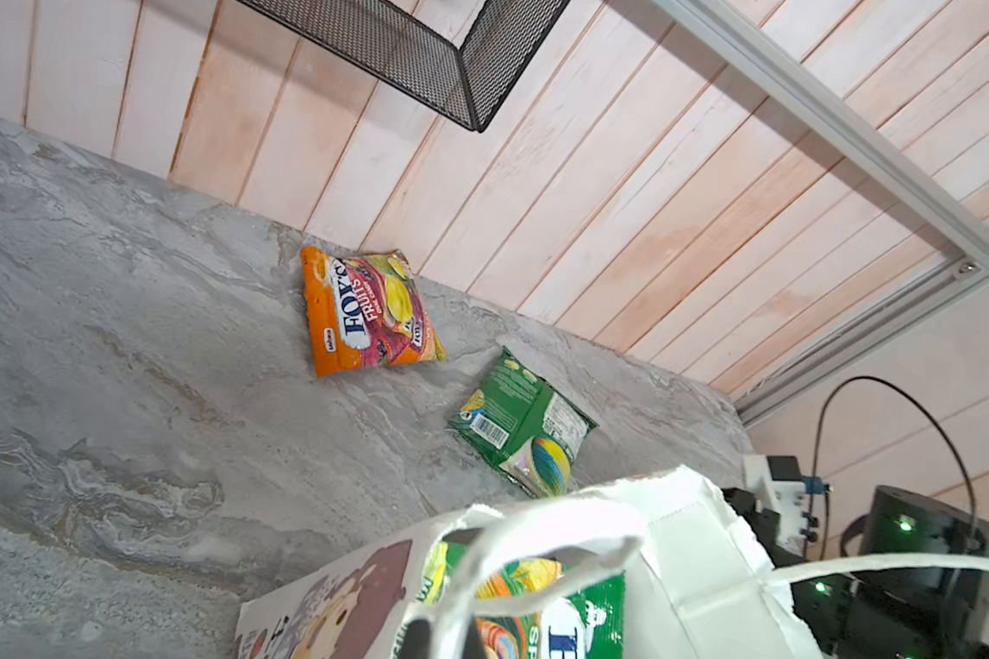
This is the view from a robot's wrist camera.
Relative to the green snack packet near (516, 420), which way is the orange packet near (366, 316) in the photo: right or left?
Left.
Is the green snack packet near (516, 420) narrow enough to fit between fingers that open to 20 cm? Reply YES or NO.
YES.
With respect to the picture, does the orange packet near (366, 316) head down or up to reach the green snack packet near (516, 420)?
Down.
